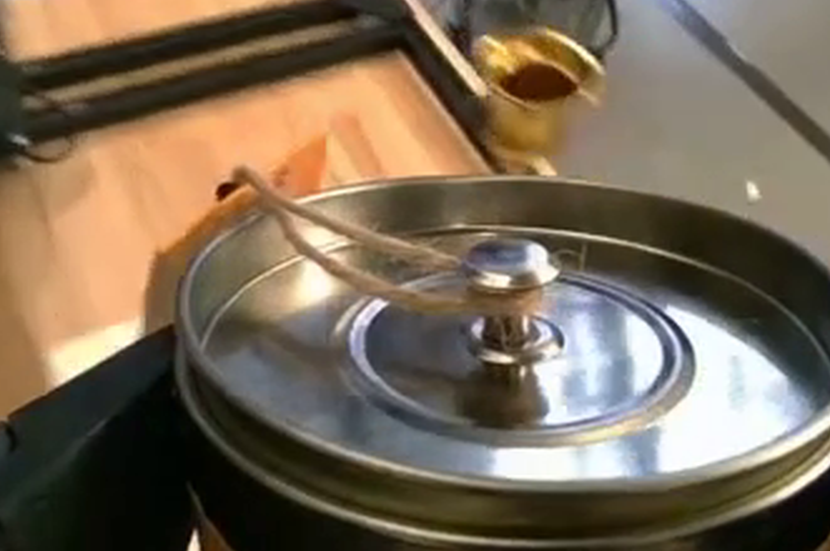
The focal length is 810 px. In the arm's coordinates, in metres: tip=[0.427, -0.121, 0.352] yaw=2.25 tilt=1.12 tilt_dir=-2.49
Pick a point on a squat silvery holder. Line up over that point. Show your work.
Squat silvery holder: pixel (517, 344)
Where the gripper would land: (520, 341)
Offset right in the image ≈ -0.004 m
Offset up in the image ≈ -0.011 m
Image right, in the arm's axes = (cos(yaw), sin(yaw)) = (cos(2.25), sin(2.25)) = (-0.628, 0.778)
Image up, in the arm's axes = (-sin(yaw), cos(yaw)) = (-0.778, -0.628)
Move = offset right × image right + offset up × image up = -0.004 × (-0.628, 0.778) + (-0.011) × (-0.778, -0.628) = (0.011, 0.004) m
New position = tip + move = (0.427, -0.121) + (0.011, 0.004) = (0.438, -0.117) m
Length of the move = √(0.011² + 0.004²) = 0.012 m
Lined up already (within 0.02 m)? 0.012 < 0.02, so yes
